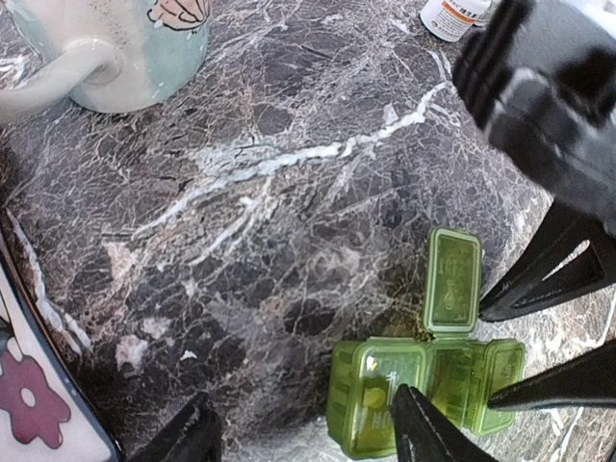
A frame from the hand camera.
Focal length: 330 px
Does a forward move of 50 mm leave the gripper's fingertips short of the green pill organizer located at (458, 371)?
A) No B) Yes
Answer:
A
The gripper stays where it is. In which sideways direction in the picture should the green pill organizer located at (458, 371) be moved to line up with it?
A) left B) right
Answer:
A
Does the hand show up to the left of the white pill bottle located at (448, 18) in the frame?
A) Yes B) No
Answer:
A
As the frame is displayed, does the white pill bottle located at (448, 18) sit down or up from the green pill organizer located at (458, 371)?
A) up B) down
Answer:
A
